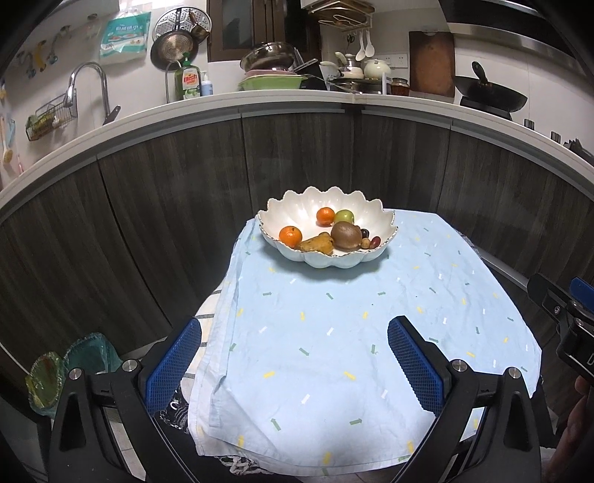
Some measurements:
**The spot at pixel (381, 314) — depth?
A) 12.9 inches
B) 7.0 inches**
A) 12.9 inches

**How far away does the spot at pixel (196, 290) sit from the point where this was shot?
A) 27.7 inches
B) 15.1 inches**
A) 27.7 inches

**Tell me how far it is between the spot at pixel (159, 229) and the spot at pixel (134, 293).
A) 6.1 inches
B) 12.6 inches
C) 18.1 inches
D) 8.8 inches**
D) 8.8 inches

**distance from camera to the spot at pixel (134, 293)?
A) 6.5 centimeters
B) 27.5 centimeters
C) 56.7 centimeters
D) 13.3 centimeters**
C) 56.7 centimeters

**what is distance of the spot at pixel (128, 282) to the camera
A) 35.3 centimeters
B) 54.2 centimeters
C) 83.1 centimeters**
B) 54.2 centimeters

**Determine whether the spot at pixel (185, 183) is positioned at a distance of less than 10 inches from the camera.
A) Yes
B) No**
B) No

